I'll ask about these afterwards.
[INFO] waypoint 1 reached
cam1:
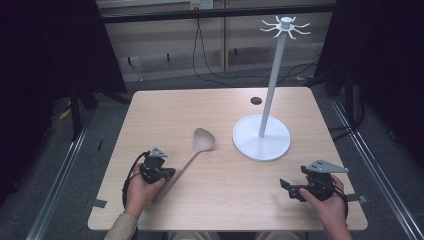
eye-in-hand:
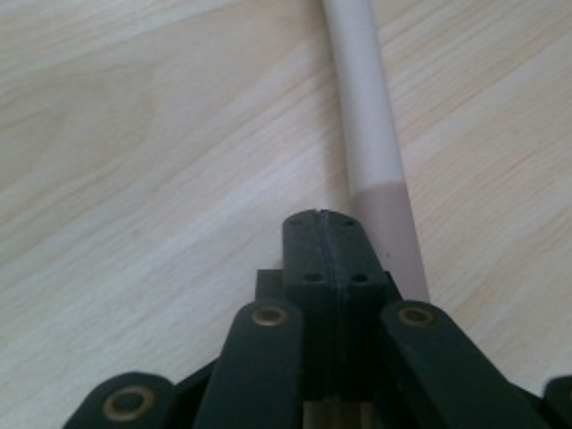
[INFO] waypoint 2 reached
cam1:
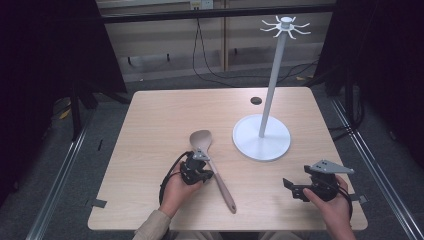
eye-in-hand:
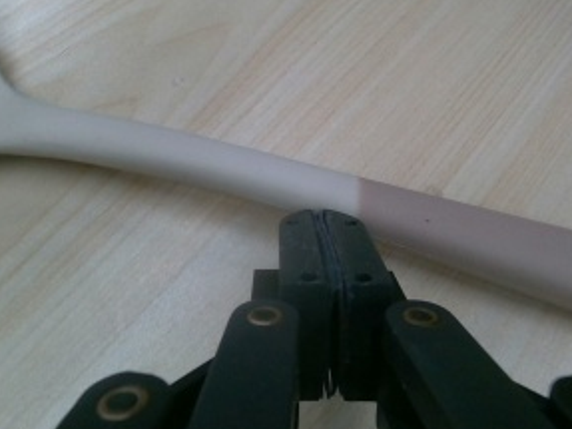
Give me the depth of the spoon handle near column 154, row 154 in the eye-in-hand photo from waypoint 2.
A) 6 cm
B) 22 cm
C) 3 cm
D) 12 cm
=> D
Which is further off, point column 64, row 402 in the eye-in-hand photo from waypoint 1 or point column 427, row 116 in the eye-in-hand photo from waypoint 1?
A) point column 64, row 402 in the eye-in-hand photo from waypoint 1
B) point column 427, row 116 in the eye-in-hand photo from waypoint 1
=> B
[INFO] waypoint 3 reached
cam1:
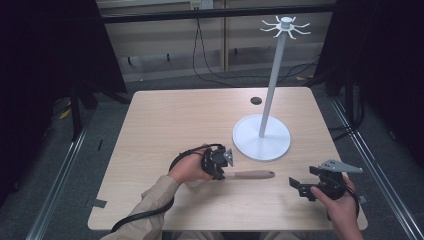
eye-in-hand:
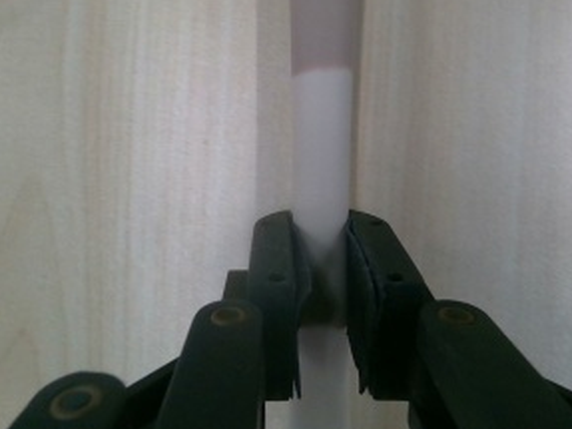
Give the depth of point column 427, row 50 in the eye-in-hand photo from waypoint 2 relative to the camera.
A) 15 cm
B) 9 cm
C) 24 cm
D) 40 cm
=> A
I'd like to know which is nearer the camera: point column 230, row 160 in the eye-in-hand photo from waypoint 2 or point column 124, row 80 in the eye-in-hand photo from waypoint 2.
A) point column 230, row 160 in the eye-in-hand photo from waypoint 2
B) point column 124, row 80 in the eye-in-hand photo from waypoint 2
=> A
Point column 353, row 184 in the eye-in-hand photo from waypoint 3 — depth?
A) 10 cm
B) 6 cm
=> A
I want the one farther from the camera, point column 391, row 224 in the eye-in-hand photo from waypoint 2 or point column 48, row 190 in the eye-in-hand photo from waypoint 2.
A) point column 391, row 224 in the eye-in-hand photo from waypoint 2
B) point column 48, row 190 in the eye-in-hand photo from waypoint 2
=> B
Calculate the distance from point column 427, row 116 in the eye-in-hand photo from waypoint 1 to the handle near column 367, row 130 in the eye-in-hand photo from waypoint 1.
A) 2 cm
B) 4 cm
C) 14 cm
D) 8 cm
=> B
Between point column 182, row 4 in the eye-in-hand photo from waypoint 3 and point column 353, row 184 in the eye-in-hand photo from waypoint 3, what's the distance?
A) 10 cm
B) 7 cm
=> B
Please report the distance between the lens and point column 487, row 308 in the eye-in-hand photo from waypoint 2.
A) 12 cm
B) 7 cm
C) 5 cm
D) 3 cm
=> A
